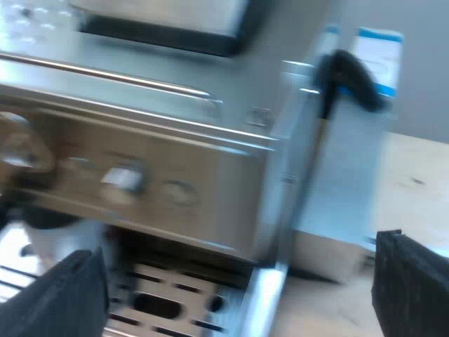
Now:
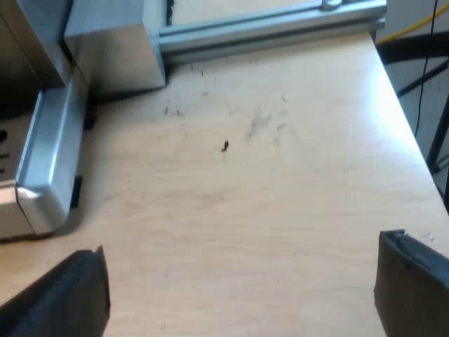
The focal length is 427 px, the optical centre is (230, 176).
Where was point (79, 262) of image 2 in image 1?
on the gripper
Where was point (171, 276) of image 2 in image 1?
out of view
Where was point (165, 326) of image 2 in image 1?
out of view
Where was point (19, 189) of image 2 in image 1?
out of view
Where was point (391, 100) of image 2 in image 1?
out of view
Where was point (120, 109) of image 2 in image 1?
[302, 289]
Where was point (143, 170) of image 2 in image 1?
out of view
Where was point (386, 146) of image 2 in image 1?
out of view
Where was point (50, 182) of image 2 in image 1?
out of view
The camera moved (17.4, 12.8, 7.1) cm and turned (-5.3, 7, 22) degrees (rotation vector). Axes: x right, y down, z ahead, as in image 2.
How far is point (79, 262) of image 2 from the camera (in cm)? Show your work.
Match in image 1: it moves with the camera, so can't triangulate
Depth ≈ 9.4 cm
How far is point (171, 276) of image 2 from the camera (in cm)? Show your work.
Match in image 1: out of view, so can't triangulate
Depth ≈ 32.5 cm
